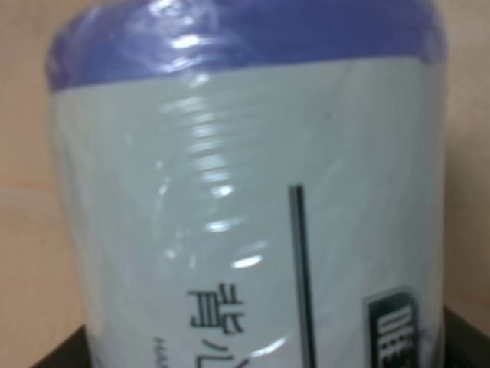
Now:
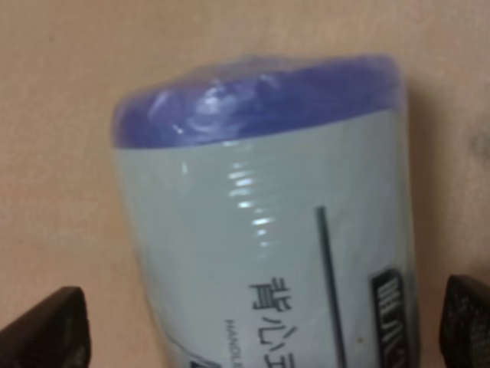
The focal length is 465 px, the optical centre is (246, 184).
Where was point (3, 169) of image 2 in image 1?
[44, 171]
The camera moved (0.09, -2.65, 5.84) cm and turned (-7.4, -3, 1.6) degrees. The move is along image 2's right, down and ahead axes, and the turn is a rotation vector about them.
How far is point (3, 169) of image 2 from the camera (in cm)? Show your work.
Match in image 1: (44, 171)
Lens distortion: small
Without the rotation = (44, 171) rotated by (7.4, 3, -1.6) degrees = (69, 117)
Disparity in x = 69 - 3 = 66 px
Pixels from centre = 69 - 246 = -177 px
Depth = (focal length * move right - pixels from centre * move ahead) / disparity = (465 * 0.09 - (-177) * 5.84) / 66 = (41.85 - (-1033.68)) / 66 = 1075.53 / 66 = 16.3 cm
